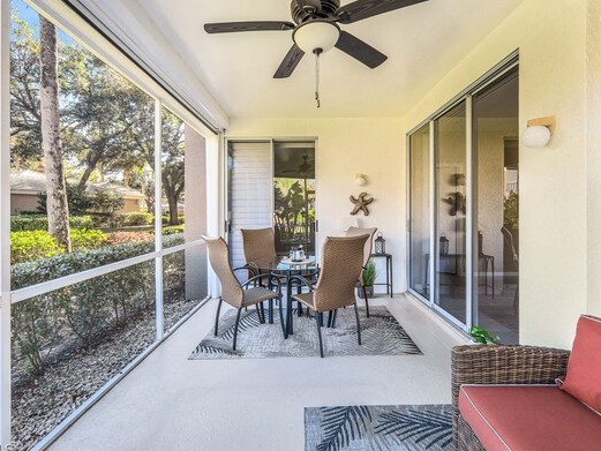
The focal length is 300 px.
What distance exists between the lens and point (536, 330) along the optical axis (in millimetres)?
2007

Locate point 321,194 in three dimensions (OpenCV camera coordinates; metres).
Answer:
(0.33, -0.50, 4.72)

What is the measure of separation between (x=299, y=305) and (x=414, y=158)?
8.95 ft

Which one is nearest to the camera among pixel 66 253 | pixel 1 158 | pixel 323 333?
pixel 1 158

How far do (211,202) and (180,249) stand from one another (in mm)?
1213

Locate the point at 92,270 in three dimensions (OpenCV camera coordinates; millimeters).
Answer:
(-1468, 314, 2140)

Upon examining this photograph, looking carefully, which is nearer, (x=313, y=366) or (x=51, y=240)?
(x=51, y=240)

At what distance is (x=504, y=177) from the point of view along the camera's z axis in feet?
8.20

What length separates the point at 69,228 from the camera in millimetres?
2088

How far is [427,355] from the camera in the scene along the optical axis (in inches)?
106

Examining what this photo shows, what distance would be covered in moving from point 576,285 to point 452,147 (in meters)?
2.01

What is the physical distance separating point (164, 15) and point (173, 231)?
2.33m

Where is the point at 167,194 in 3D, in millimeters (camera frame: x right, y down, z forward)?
(-1574, -376, 3557)

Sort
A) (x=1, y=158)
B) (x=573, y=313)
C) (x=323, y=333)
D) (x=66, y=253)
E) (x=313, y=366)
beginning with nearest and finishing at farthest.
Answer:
(x=1, y=158), (x=573, y=313), (x=66, y=253), (x=313, y=366), (x=323, y=333)

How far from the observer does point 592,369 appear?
1.29m

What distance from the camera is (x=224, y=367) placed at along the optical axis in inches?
101

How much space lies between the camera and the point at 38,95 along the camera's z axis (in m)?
1.84

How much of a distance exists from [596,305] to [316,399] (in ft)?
5.74

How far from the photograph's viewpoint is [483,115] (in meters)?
2.76

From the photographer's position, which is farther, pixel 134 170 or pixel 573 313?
pixel 134 170

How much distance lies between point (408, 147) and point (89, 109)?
13.2ft

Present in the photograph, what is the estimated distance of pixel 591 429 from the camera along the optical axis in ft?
3.75

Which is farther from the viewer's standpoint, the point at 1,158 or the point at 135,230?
the point at 135,230
